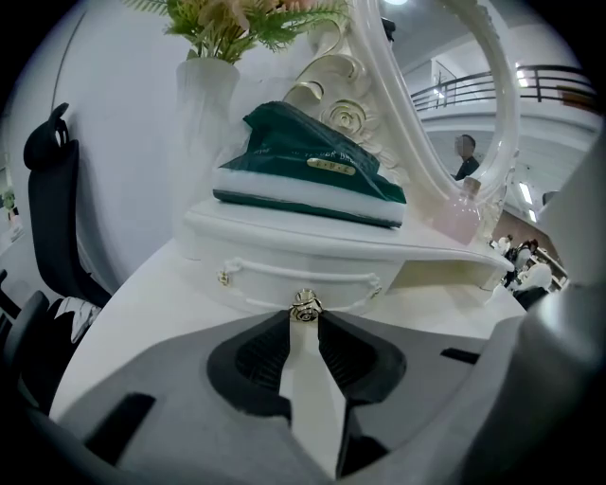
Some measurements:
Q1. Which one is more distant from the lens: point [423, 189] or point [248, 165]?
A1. point [423, 189]

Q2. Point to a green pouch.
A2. [312, 166]

